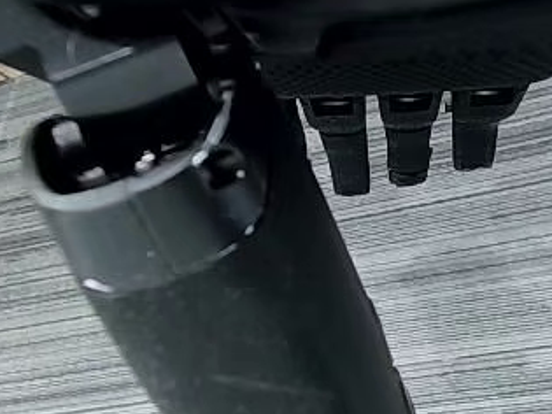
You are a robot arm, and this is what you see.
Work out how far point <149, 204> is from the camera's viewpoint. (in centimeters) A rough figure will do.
7
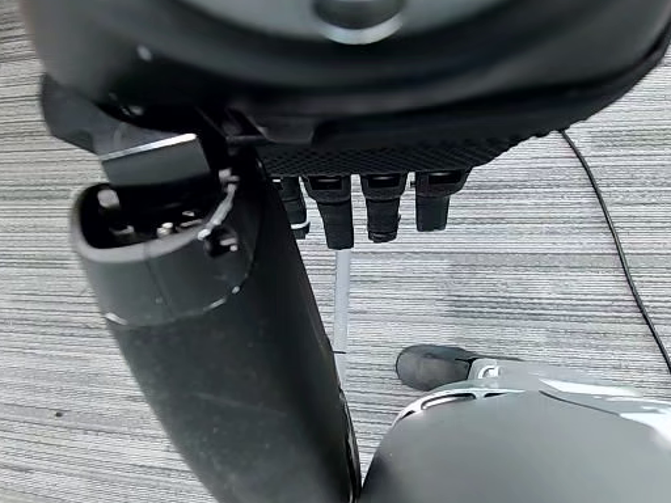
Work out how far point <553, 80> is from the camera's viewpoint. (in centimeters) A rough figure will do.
6
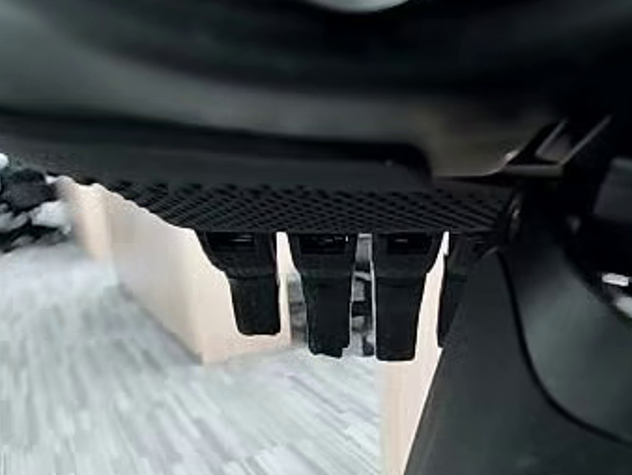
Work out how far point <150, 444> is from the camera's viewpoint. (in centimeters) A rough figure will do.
132
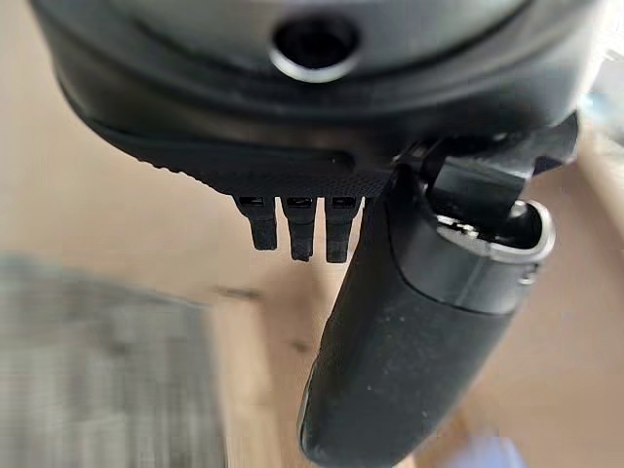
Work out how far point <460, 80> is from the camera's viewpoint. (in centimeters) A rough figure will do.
5
